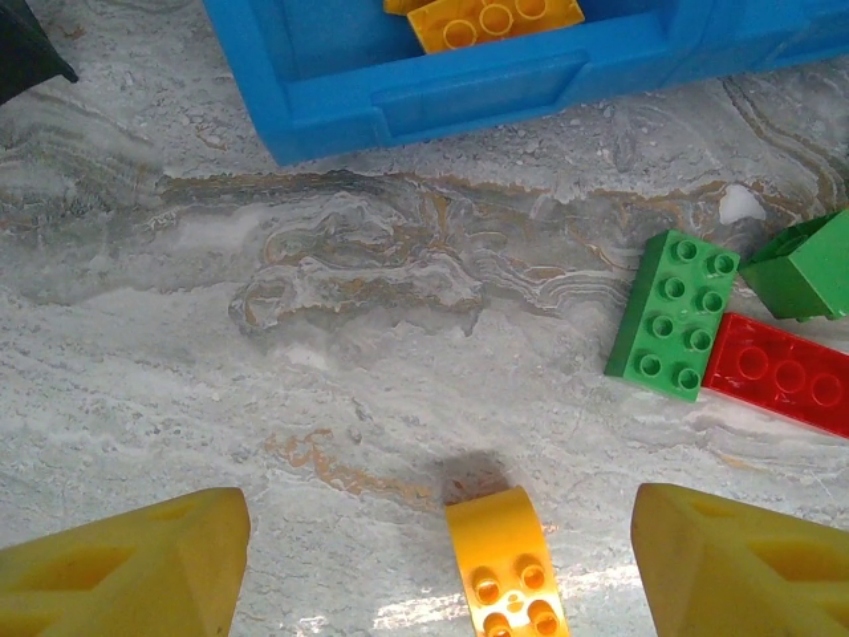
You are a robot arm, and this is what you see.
sideways move to the yellow brick at (503,571) (millimetres; positive means right): 23
EE-frame vertical error the yellow brick at (503,571) (millimetres; use signs: + is down): 81
jaw tips to the yellow brick at (503,571) forward along the gripper's pointing direction (millimetres): 53
